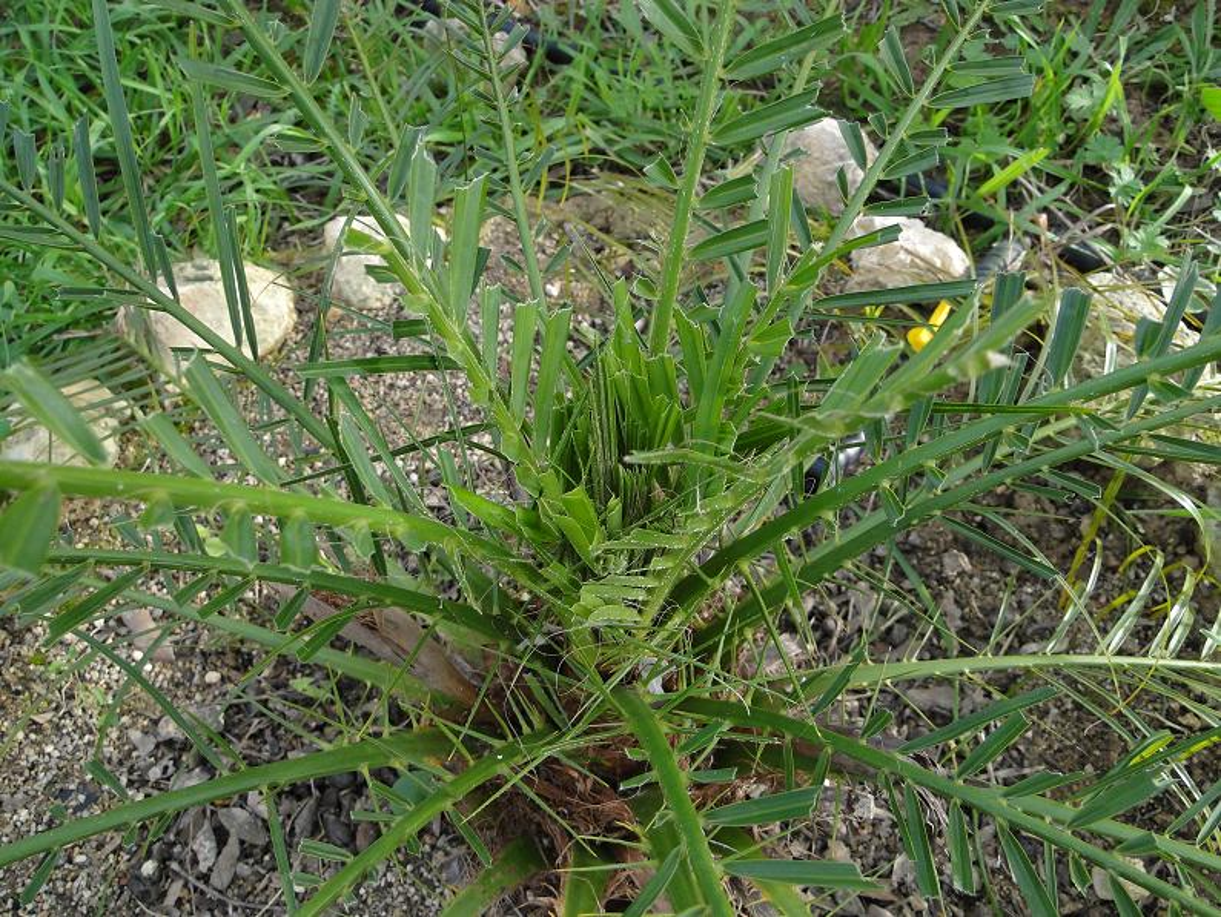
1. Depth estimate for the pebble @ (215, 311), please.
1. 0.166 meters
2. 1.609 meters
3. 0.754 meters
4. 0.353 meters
2.
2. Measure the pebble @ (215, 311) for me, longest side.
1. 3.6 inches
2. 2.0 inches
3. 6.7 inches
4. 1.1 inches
3.
